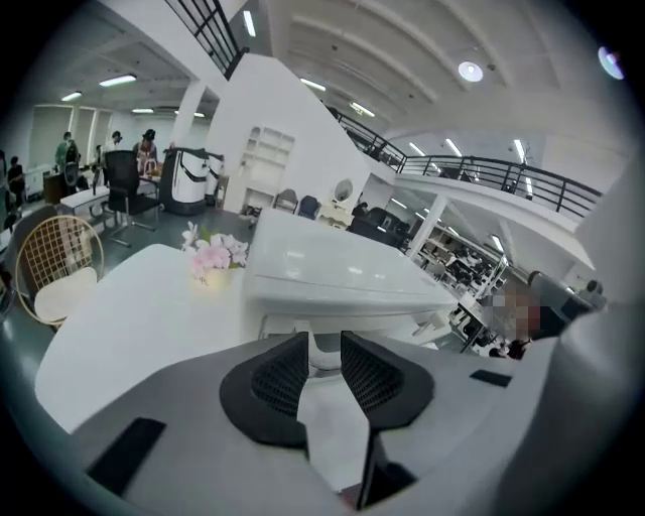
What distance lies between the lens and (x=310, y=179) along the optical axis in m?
3.194

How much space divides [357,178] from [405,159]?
261.2cm

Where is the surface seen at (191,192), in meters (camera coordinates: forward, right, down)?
(1.805, -2.014, -0.996)

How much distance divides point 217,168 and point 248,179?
25.73 inches

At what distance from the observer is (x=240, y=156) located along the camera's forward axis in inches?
98.08

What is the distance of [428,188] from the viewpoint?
136.18 inches

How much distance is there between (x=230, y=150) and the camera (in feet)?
7.771

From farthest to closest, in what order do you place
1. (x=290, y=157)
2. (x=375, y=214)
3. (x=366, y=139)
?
(x=366, y=139) → (x=290, y=157) → (x=375, y=214)

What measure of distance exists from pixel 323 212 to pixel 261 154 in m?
1.798

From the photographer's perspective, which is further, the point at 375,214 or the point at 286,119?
the point at 286,119

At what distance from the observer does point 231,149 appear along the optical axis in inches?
93.15

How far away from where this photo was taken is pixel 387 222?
49.12 inches

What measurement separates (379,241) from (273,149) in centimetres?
284.3

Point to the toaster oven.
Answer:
(344, 278)

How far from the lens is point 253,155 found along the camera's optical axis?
2563mm

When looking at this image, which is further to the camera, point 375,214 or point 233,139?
point 233,139

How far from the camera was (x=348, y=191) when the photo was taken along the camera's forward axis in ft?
11.775

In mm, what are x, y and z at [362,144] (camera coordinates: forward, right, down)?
(4288, 1307, -3763)
